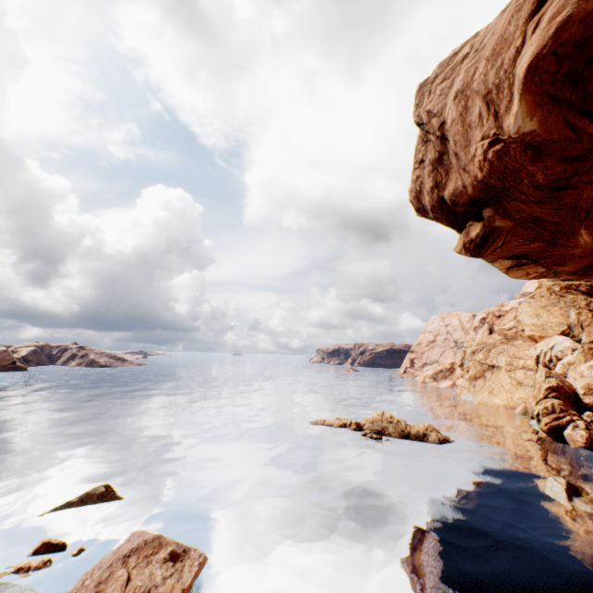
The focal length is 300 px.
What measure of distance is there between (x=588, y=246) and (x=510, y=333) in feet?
236

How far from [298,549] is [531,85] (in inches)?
976

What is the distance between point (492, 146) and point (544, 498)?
2458cm

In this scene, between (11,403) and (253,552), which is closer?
(253,552)

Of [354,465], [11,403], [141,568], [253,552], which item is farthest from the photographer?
[11,403]

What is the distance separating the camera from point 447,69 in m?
21.5

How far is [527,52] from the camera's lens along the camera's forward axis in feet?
43.8

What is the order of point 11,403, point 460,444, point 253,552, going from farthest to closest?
point 11,403
point 460,444
point 253,552

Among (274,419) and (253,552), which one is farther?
(274,419)

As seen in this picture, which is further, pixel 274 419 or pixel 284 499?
pixel 274 419

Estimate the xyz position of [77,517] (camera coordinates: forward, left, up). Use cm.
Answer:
(1770, 1308, -1319)

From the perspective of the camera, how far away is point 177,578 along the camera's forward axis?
11.3m

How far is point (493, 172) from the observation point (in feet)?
55.5

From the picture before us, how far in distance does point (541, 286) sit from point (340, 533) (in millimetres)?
70189

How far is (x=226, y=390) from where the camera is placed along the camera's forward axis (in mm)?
70812

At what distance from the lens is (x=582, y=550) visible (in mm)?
15836

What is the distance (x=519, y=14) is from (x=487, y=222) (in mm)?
10420

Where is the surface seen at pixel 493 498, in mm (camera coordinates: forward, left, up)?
(21328, -14163, -14563)

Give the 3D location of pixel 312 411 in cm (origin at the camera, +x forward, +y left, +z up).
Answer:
(4925, -269, -1916)

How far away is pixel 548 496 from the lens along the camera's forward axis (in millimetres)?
21969

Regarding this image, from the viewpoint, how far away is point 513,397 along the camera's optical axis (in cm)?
5762

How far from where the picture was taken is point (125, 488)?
2134 centimetres

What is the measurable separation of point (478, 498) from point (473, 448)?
1274cm
